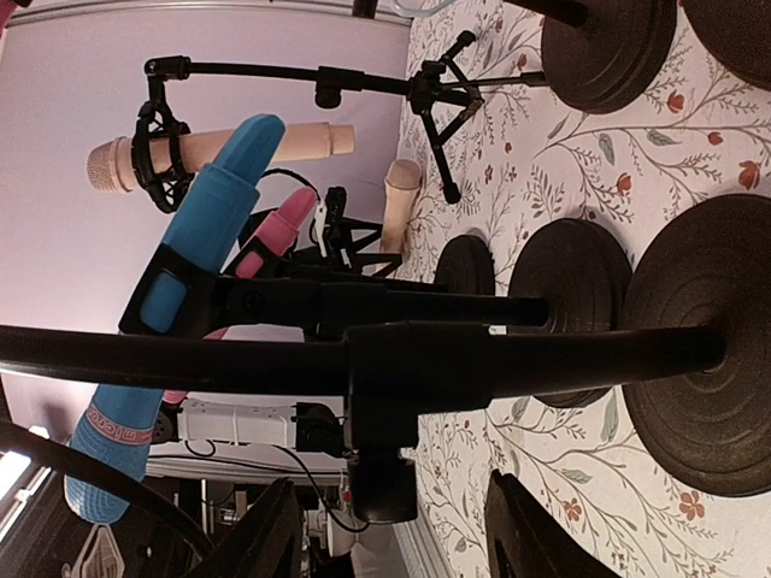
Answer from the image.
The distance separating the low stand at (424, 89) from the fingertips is 31.9 cm.
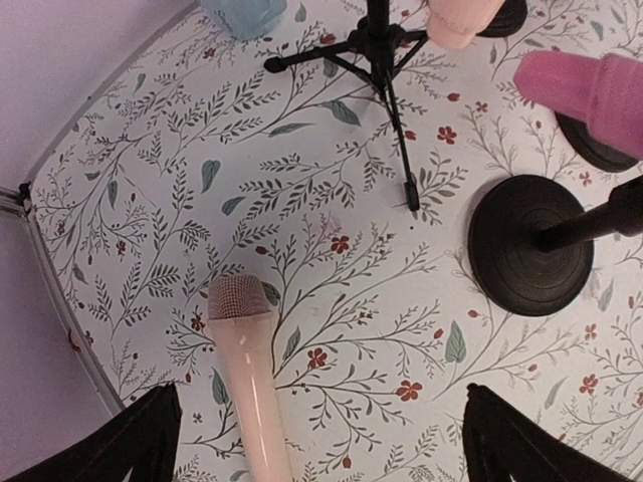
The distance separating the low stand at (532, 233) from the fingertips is 21.9 cm.
